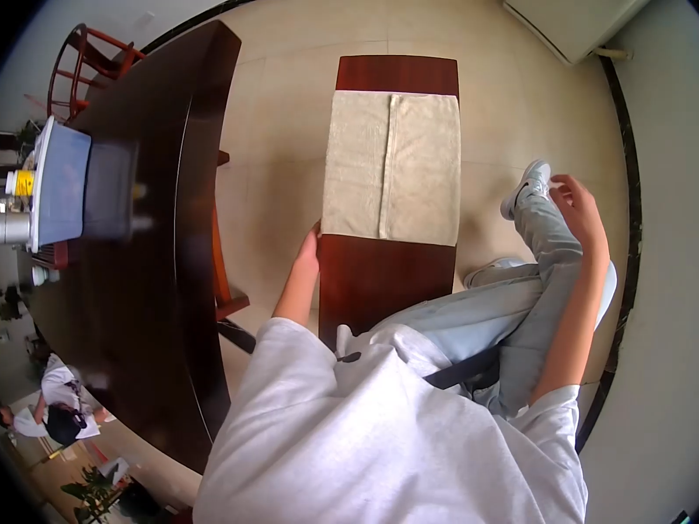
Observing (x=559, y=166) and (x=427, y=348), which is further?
(x=559, y=166)

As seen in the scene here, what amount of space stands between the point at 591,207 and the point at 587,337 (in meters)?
0.201

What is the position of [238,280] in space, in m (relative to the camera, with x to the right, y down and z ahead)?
(-0.501, 0.081, 1.140)

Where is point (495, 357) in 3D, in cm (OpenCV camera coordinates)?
(24.4, 16.3, 38.6)

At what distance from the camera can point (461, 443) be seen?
25.1cm

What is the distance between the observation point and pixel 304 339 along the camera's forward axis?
1.200ft

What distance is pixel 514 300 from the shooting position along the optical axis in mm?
399

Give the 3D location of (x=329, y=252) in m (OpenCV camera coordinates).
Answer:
(-0.045, -0.021, 0.598)

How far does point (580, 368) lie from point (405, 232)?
42.0 cm

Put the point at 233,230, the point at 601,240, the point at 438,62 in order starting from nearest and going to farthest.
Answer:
the point at 601,240 < the point at 438,62 < the point at 233,230

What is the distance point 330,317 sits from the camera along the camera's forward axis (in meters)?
0.610

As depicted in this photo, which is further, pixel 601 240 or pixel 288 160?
pixel 288 160

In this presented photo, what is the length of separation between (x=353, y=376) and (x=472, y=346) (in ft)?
0.645

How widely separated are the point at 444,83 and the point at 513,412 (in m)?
0.692

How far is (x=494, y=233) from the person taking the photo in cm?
91.4

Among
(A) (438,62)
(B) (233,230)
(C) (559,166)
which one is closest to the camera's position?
(A) (438,62)

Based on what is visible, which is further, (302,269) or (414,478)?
(302,269)

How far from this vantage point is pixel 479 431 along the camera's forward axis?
0.836ft

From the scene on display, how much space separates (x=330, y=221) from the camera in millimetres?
575

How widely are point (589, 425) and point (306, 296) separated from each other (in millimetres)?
1694

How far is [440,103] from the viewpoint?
0.492 meters

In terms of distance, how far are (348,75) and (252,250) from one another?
2.684ft

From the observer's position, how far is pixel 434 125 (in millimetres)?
502
